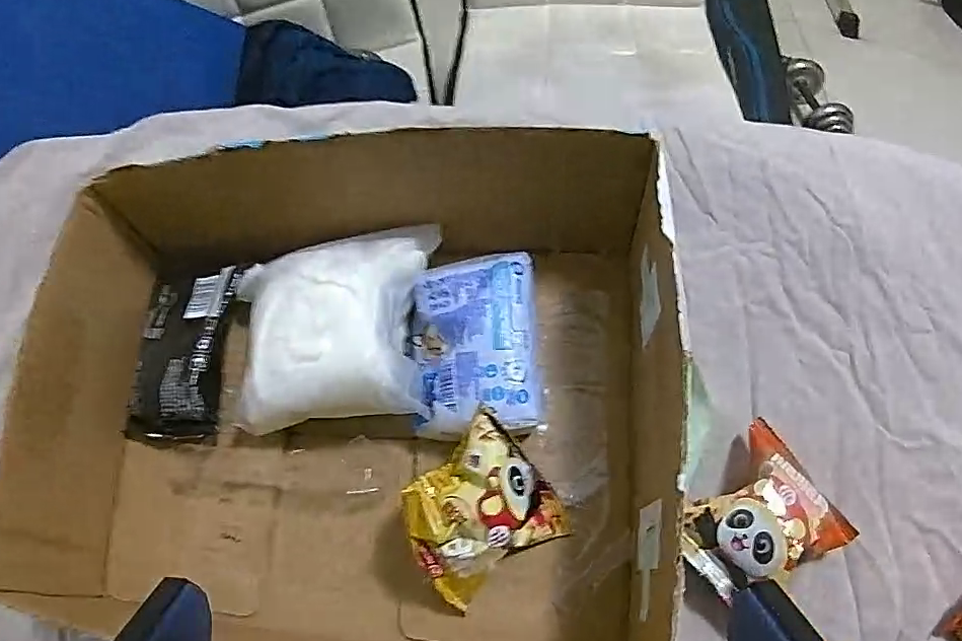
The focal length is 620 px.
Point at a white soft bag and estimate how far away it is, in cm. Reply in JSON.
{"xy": [330, 335], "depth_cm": 31.5}
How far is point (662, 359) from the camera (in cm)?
27.1
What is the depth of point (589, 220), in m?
0.342
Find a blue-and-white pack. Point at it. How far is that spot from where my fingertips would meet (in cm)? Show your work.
Where the fingertips would meet: pixel (477, 575), depth ≈ 12.9 cm
Blue-and-white pack: pixel (483, 335), depth ≈ 32.1 cm
Forward = object depth − fingertip depth = 32.1 − 12.9 = 19.2 cm
Right of the fingertips ≈ 0.4 cm
Down from the fingertips ≈ -7.2 cm
Distance = √(forward² + right² + down²) = √(19.2² + 0.4² + (-7.2)²) = 20.5 cm
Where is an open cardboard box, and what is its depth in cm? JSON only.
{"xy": [45, 366], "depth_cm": 29.9}
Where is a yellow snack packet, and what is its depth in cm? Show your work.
Position in the image: (483, 513)
Edge pixels: (414, 552), (532, 463)
Size in pixels = √((532 − 414)² + (552 − 463)²) = 148 px
True size ≈ 7.2 cm
Distance = focal length × true size / size in pixels = 620 × 7.2 / 148 = 30.2 cm
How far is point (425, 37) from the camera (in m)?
0.907
